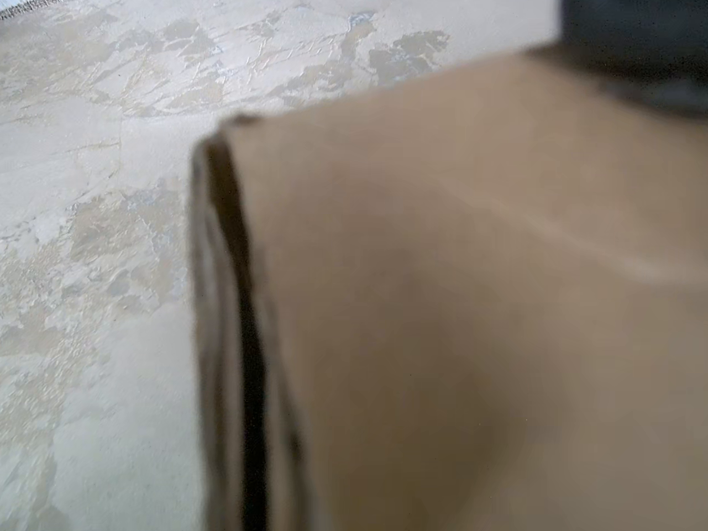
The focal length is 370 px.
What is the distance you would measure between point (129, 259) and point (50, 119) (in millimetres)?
134

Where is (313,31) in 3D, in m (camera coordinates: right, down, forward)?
(-0.032, -0.165, 0.274)

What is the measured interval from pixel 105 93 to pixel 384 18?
21.5 cm

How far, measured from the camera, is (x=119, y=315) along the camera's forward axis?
0.176 metres

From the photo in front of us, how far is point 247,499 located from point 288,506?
0.070 meters

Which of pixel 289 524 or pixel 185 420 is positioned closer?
pixel 289 524

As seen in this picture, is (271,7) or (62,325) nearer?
(62,325)

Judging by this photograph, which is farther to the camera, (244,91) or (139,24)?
(139,24)

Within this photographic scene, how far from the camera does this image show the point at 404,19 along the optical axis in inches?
11.22

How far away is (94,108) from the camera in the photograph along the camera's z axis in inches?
9.06

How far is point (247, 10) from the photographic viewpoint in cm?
28.1

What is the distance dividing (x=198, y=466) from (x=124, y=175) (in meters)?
0.166

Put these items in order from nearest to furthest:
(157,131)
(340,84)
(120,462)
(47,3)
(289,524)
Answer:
(289,524)
(120,462)
(157,131)
(340,84)
(47,3)

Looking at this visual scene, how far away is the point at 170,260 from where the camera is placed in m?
0.191

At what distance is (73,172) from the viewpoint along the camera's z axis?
0.208 m

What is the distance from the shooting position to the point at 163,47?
0.259 m

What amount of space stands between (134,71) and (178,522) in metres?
0.274

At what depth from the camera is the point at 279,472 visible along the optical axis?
0.262 ft

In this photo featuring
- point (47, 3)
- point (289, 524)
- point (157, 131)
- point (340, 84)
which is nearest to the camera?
point (289, 524)

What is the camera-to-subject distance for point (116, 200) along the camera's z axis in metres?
0.202

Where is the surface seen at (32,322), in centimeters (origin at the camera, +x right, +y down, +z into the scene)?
(-17.2, 2.9, 16.9)

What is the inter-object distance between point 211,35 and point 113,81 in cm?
8.2

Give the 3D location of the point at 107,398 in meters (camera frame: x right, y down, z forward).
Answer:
(-0.119, 0.060, 0.161)
